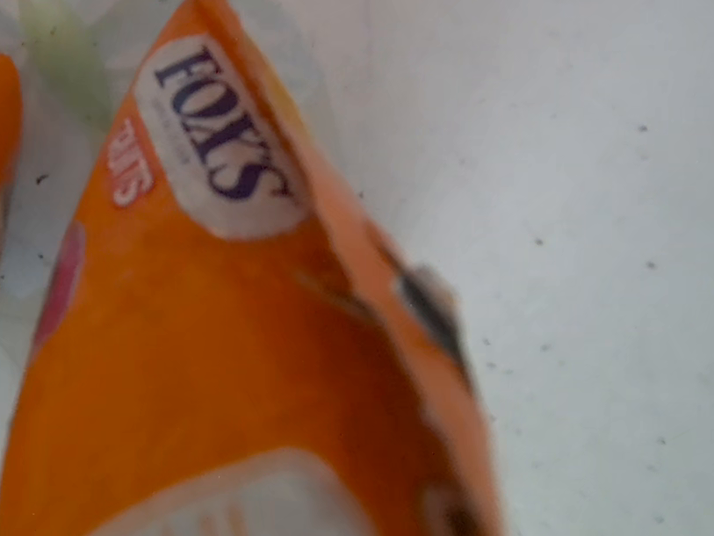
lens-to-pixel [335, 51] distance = 0.11 m
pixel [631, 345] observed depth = 0.13 m
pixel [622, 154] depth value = 0.12 m
